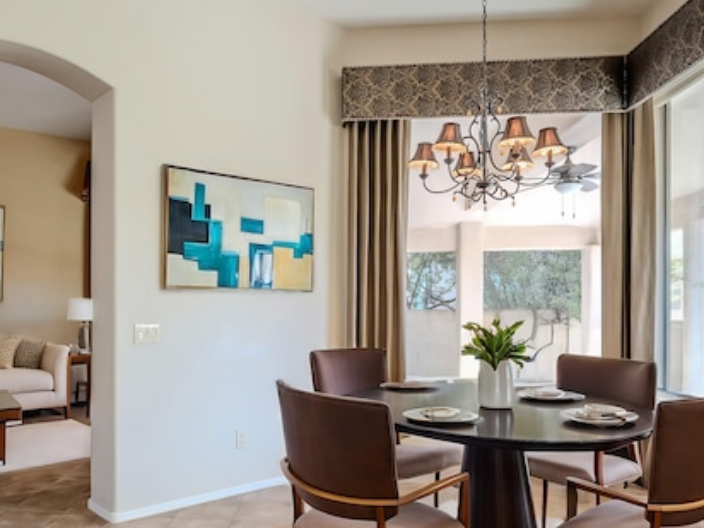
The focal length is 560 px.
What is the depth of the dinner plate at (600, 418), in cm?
206.2
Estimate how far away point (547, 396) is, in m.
2.54
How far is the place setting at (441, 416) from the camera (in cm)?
210.4
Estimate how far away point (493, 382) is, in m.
2.35
